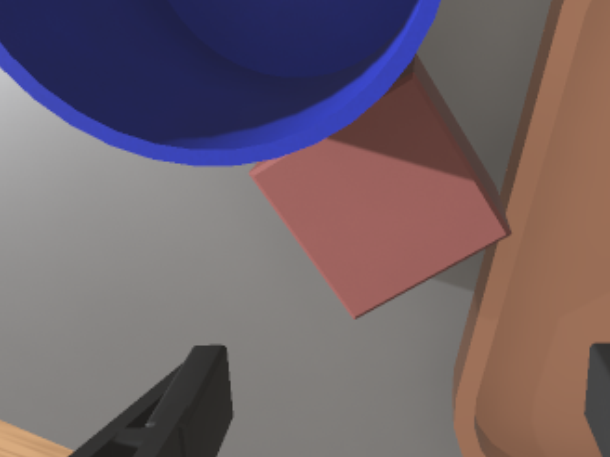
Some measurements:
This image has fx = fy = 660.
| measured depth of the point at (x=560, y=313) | 21.3 centimeters |
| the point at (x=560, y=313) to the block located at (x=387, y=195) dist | 8.8 centimeters |
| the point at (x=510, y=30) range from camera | 18.6 centimeters |
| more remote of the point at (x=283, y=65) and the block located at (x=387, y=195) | the point at (x=283, y=65) |
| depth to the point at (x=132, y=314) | 24.3 centimeters |
